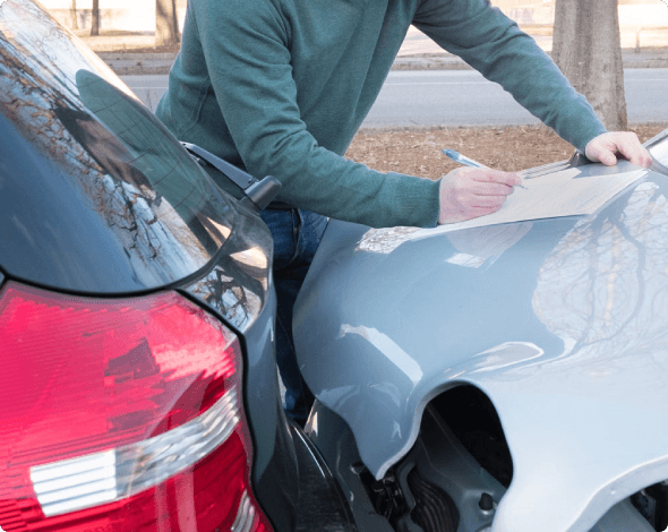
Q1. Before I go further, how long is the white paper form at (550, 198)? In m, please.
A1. 0.30 metres

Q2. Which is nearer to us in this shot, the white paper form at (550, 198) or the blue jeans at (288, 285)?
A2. The white paper form

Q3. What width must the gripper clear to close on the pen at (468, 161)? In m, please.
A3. 0.01 metres

